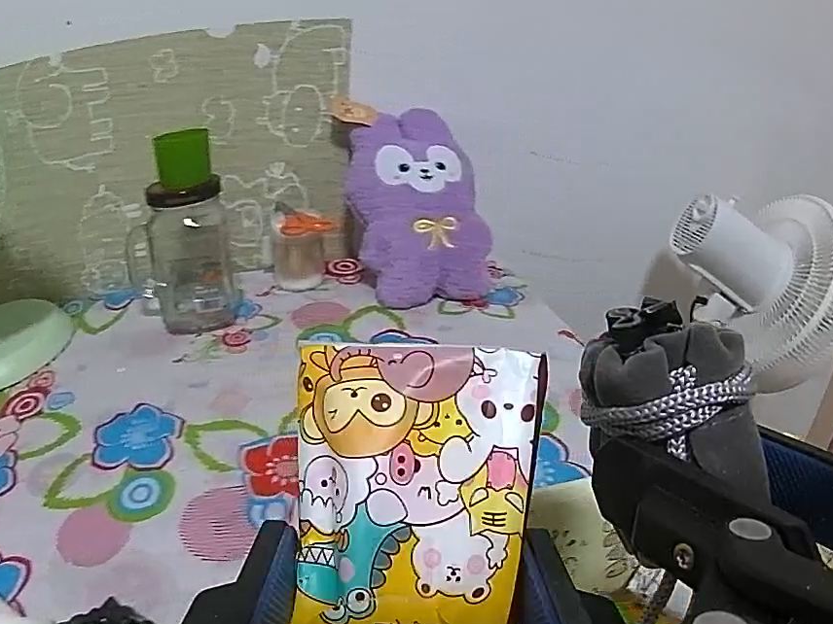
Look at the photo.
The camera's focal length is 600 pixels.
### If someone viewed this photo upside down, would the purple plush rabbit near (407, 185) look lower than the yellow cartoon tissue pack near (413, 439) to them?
yes

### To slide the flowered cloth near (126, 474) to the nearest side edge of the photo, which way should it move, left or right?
left

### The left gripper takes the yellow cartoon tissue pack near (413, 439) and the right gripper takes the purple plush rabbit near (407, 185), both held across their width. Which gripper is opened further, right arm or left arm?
right arm

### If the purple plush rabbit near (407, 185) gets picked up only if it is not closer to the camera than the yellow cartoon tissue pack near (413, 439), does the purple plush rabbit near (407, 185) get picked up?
yes

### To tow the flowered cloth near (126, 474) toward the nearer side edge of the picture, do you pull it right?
no

